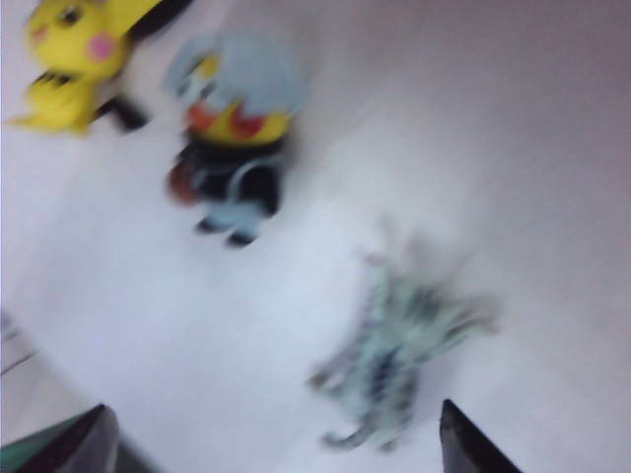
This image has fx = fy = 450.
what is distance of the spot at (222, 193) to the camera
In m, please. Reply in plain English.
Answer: Measured from the camera, the spot at (222, 193) is 0.134 m away.
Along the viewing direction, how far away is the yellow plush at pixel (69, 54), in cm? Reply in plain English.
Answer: The yellow plush at pixel (69, 54) has a depth from the camera of 15.0 cm.
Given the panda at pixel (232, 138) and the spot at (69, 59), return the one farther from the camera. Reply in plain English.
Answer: Checking the panda at pixel (232, 138) against the spot at (69, 59), the farther from the camera turns out to be the spot at (69, 59).
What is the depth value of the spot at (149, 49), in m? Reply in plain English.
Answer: From where the picture was taken, the spot at (149, 49) is about 0.170 m away.
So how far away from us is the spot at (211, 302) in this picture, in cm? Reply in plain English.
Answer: Measured from the camera, the spot at (211, 302) is 16.8 cm away.
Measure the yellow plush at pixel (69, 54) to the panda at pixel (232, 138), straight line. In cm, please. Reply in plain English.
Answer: Going straight from the yellow plush at pixel (69, 54) to the panda at pixel (232, 138) covers 7.1 cm.
